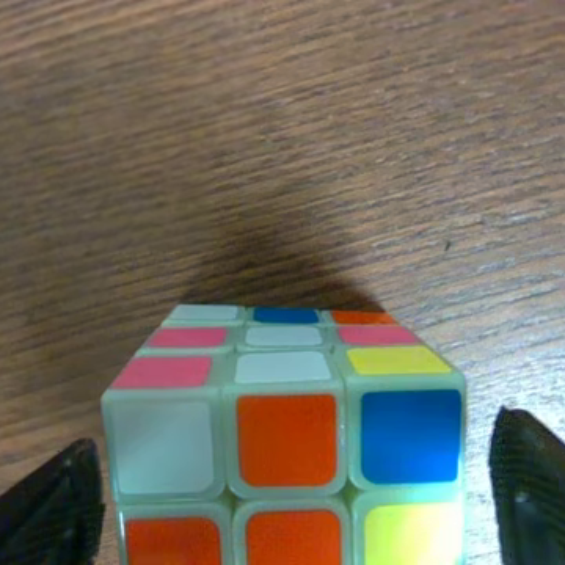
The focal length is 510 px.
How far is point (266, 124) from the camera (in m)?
0.12
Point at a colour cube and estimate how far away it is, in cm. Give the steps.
Pixel: (286, 408)
Edges: (107, 434), (463, 434)
Size in the image = 463 − 107 = 356 px
True size ≈ 5.5 cm
Distance from the camera = focal length × true size / size in the image = 510 × 5.5 / 356 = 7.9 cm
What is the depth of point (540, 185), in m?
0.13
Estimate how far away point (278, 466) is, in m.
0.08
